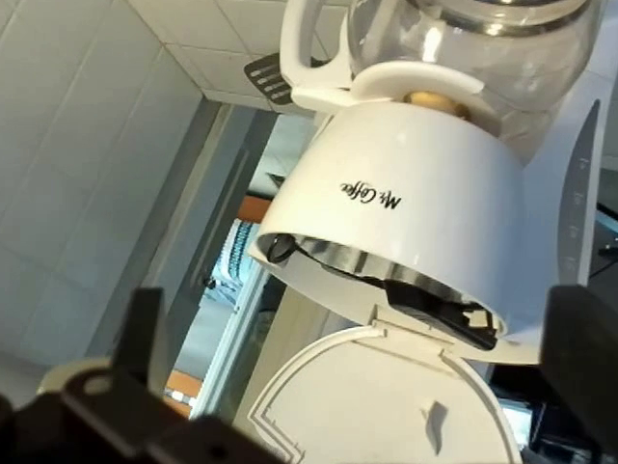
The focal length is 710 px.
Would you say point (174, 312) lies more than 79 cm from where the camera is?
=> yep
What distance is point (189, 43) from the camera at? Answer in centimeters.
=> 87.8 cm
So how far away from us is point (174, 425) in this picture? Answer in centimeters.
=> 9.7 cm
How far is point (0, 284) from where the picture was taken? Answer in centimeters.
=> 75.3 cm
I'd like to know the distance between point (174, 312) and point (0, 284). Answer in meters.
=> 0.336 m
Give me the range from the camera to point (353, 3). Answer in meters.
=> 0.480 m
